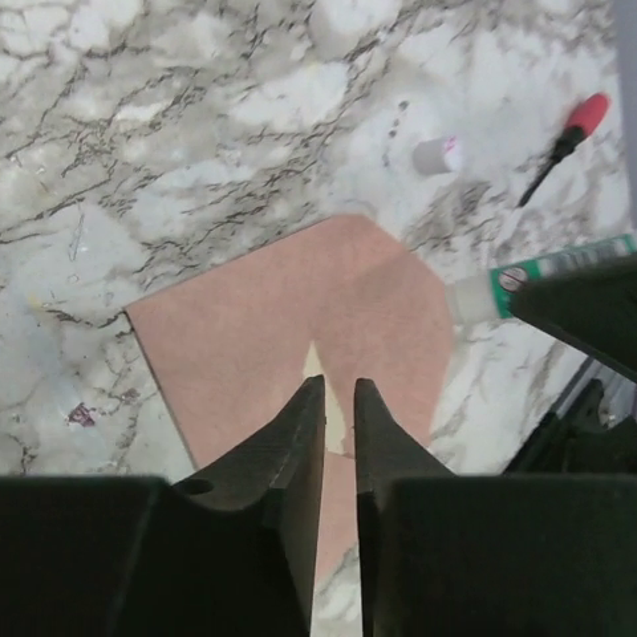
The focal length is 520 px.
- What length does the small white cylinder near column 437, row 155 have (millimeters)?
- 28 mm
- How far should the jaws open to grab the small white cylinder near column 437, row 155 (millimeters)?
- 18 mm
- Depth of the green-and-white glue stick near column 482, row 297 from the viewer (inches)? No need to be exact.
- 7 in
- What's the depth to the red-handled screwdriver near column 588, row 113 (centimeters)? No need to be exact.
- 45 cm
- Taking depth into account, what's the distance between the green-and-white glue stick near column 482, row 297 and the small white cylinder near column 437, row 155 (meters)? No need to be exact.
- 0.14 m
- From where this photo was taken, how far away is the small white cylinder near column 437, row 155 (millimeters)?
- 293 mm
